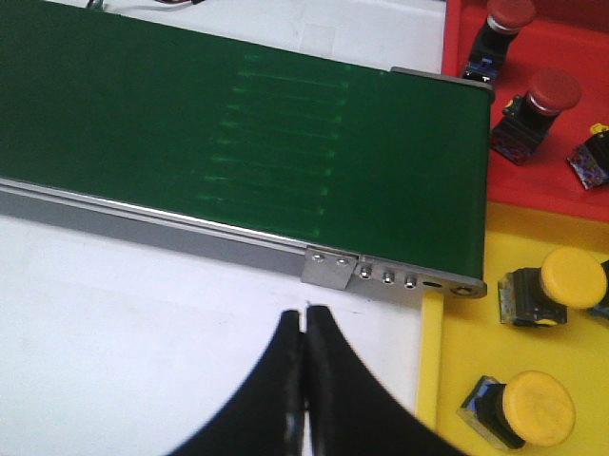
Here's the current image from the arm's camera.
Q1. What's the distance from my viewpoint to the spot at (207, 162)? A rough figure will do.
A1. Approx. 31 cm

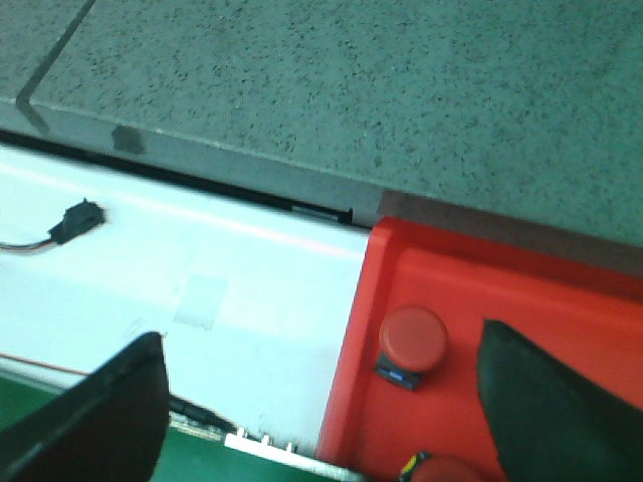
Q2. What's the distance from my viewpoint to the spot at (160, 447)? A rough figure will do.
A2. Approx. 11 cm

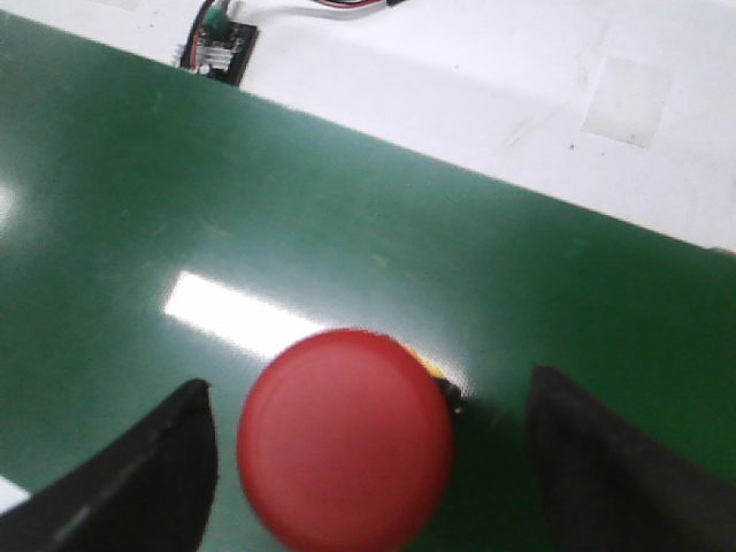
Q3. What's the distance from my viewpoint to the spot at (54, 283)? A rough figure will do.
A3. Approx. 20 cm

